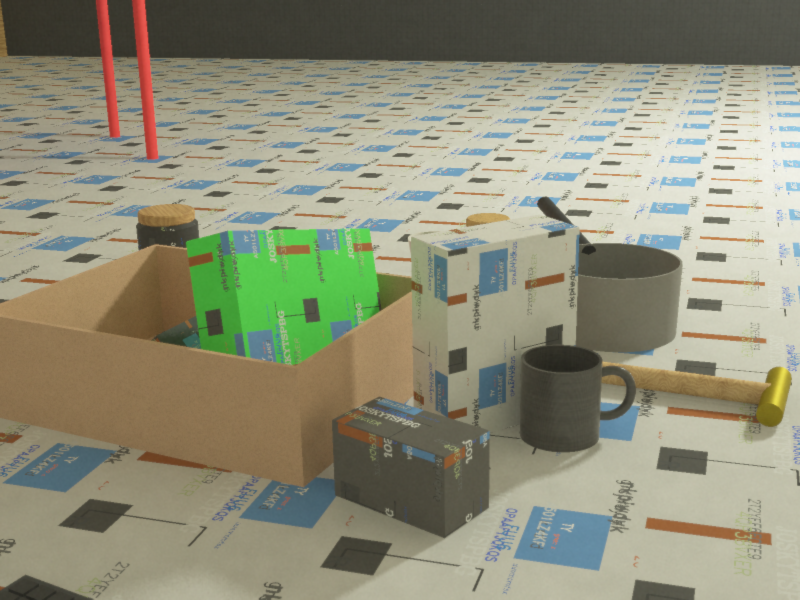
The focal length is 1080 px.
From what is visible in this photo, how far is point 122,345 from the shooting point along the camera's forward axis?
1.071 m

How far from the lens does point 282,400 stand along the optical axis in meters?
1.001

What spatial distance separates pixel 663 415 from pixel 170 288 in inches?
25.53

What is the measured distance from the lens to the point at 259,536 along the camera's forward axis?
93.6 centimetres

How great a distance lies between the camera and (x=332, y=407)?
3.449 ft

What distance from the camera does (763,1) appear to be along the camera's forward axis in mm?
4269

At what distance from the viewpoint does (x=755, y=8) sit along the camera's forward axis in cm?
428.5

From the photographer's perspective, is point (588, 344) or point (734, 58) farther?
point (734, 58)

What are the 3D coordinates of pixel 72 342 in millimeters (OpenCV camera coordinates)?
(-333, 43, 1101)

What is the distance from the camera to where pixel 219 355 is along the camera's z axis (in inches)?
40.12

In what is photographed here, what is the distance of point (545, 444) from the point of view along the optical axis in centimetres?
108.1

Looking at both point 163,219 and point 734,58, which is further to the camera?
point 734,58

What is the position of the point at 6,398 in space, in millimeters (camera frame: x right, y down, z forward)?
(-426, 107, 1171)

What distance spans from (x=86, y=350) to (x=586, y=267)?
69.0 centimetres

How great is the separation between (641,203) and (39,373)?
1.307 meters

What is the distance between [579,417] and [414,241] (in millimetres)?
239

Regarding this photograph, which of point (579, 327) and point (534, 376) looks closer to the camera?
point (534, 376)
